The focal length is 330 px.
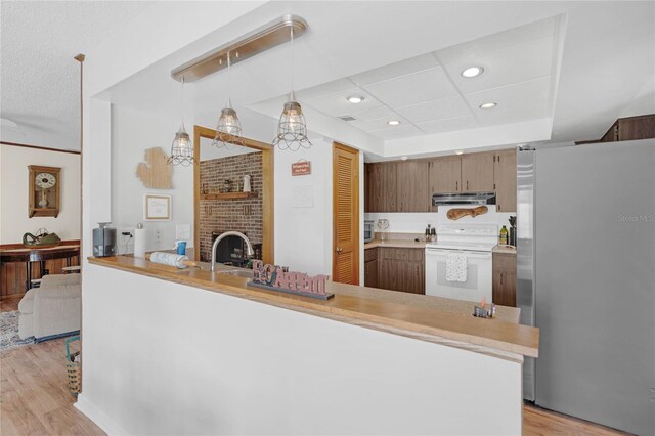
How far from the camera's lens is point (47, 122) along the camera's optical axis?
14.1ft

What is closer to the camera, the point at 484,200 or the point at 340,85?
the point at 340,85

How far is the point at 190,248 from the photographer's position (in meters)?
3.03

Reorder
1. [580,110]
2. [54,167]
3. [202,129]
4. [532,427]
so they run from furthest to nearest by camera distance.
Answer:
1. [54,167]
2. [202,129]
3. [580,110]
4. [532,427]

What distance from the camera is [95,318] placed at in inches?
94.7

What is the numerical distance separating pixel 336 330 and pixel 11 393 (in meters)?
3.14

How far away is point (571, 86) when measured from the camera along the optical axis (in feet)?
6.93

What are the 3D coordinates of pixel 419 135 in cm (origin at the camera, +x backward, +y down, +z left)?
(-449, -111, -124)

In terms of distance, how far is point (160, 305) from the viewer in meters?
1.93

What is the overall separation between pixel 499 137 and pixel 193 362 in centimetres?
398

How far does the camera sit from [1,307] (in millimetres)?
4969

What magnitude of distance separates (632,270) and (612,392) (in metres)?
0.78

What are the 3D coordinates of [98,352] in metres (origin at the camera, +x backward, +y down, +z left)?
(-2.37, 0.96, 1.63)

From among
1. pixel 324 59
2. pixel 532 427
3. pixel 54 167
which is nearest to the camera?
pixel 324 59

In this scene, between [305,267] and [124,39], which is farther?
[305,267]

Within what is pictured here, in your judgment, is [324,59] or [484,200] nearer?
[324,59]

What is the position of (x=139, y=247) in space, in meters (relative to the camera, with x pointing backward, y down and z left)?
(-2.39, 0.21, 1.35)

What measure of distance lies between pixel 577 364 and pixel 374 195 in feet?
11.9

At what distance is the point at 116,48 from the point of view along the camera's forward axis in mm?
2127

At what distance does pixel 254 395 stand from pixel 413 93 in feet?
8.50

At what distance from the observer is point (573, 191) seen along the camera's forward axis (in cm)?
218

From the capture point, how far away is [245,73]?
199 centimetres

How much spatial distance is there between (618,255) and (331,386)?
1.99 m
